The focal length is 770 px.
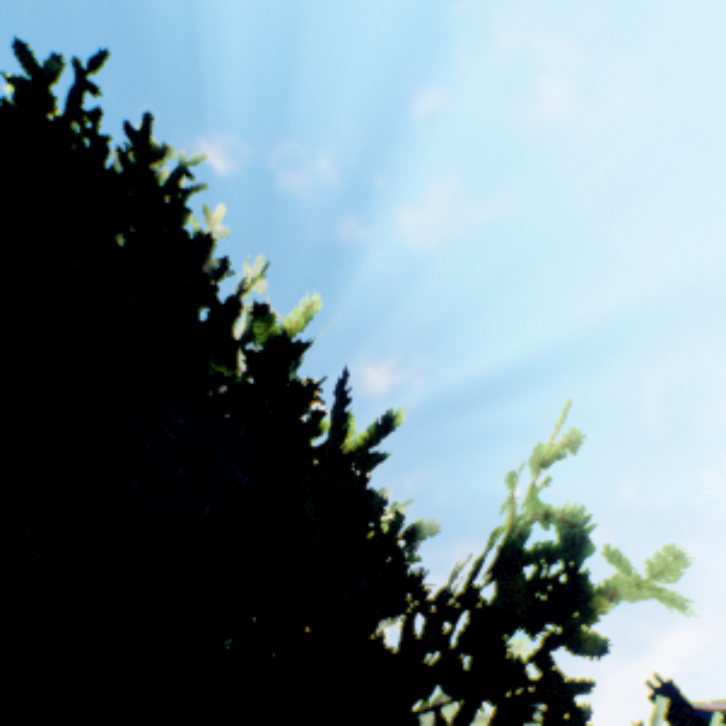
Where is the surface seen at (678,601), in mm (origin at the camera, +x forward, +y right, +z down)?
(2331, 981, 745)

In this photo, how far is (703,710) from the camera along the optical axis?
26.6 m

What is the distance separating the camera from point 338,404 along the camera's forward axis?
1898 millimetres

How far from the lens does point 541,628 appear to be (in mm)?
2386

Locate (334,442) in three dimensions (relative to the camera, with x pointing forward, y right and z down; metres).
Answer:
(1.90, -0.07, 0.20)

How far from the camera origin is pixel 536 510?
2.56 m

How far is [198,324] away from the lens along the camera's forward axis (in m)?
6.15

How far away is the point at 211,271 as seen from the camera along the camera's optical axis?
6102mm

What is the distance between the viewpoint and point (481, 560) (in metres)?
2.77

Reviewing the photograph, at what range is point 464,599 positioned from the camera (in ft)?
8.64

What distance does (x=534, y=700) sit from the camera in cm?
229
